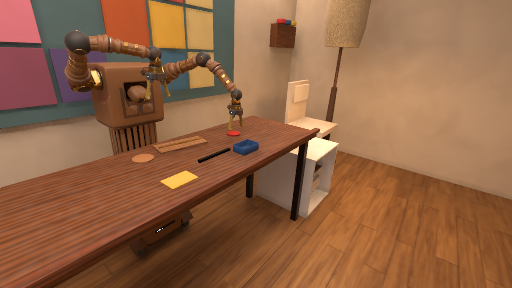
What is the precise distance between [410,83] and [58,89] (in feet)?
10.639

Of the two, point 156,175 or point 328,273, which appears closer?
point 156,175

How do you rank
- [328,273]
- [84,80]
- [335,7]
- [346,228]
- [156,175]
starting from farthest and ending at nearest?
[335,7], [346,228], [328,273], [84,80], [156,175]

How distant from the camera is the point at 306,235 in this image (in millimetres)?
1822

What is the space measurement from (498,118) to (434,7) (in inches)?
50.34

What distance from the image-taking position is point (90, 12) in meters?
1.458

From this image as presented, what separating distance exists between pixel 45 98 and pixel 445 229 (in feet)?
9.954

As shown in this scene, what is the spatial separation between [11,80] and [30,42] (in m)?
0.227

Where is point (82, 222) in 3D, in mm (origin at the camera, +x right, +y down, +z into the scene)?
(-551, 249, 749)

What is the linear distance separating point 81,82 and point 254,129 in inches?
40.23

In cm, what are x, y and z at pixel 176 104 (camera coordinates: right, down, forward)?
(-72.8, -36.2, 215.9)

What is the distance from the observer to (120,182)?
3.192ft

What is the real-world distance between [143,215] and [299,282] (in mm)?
1123

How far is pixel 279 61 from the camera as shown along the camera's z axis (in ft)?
10.774

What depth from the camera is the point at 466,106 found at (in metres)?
2.453

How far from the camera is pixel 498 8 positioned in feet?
7.024

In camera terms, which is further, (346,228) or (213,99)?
(213,99)

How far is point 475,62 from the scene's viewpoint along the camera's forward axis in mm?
2325

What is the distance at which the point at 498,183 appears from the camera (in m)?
2.461

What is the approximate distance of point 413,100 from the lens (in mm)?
2720

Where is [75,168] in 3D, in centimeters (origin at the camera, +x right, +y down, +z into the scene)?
(-81.3, 11.0, 106.2)

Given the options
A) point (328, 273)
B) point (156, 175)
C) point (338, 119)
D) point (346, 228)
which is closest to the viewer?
point (156, 175)

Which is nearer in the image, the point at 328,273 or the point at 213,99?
the point at 328,273
